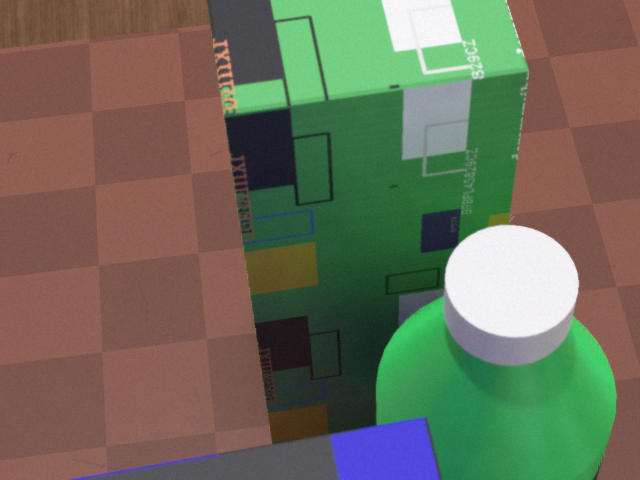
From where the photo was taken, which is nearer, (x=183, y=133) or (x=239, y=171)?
(x=239, y=171)

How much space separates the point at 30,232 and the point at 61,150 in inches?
1.61

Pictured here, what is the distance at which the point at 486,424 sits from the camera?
32.9 centimetres

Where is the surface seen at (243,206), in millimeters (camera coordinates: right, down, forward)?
(-19, -8, 349)

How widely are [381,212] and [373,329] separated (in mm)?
60

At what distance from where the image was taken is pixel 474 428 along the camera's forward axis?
0.330 m

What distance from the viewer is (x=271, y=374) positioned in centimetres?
42.3

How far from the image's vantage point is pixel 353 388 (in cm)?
43.8

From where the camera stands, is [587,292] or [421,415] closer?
[421,415]

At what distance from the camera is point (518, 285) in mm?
312

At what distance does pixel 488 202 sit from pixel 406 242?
0.025 meters

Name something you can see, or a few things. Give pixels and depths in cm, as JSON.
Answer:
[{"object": "box", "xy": [359, 177], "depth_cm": 34.7}]

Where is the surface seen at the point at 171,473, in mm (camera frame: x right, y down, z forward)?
(-31, 48, 284)

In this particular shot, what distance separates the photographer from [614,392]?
35.3 cm

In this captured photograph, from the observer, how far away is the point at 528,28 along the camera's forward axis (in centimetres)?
58.7

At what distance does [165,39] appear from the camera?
1.939 feet

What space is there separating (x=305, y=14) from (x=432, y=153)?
47mm

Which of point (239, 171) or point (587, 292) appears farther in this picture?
point (587, 292)
